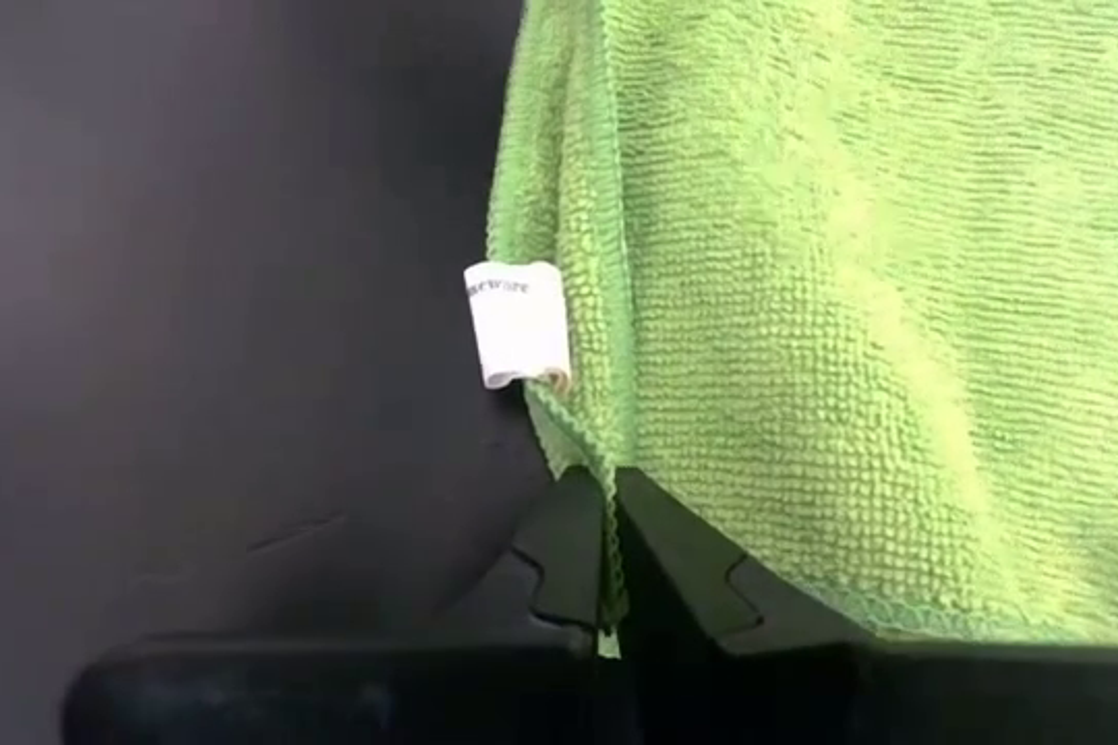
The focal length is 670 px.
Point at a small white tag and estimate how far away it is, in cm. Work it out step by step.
Position in the image: (514, 292)
Edges: (511, 266), (527, 377)
Size in pixels = √((527 - 511)² + (377 - 266)²) = 112 px
True size ≈ 2.0 cm
Distance from the camera = focal length × true size / size in pixels = 670 × 2.0 / 112 = 12.0 cm
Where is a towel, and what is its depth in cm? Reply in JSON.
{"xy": [856, 197], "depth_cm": 12.5}
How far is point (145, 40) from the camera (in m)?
0.143
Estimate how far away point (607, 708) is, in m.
0.102
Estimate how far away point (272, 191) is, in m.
0.134
